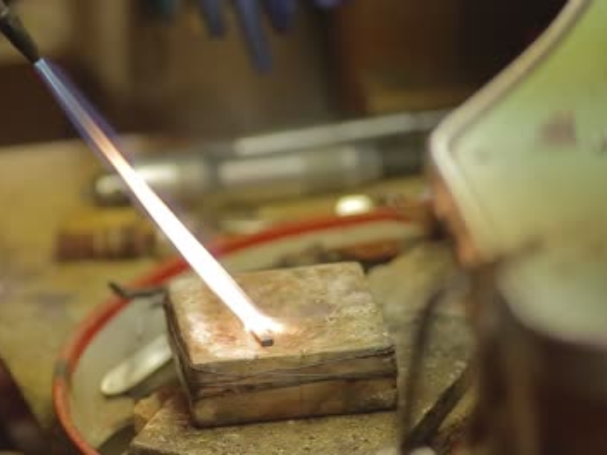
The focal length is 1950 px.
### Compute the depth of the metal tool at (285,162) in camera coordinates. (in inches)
36.5

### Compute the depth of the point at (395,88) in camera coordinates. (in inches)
39.9

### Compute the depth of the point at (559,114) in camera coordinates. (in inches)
25.2

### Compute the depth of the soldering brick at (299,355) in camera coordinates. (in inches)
26.0

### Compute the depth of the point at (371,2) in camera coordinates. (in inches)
41.5

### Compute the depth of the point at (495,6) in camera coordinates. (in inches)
40.9

